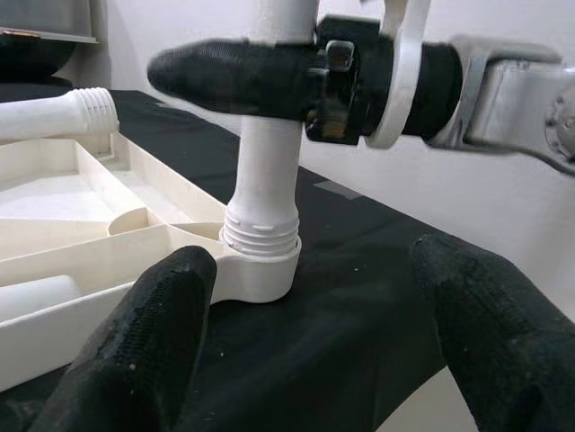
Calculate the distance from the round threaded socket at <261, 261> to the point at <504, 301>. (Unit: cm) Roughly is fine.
18
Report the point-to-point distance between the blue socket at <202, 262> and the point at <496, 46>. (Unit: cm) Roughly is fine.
not in view
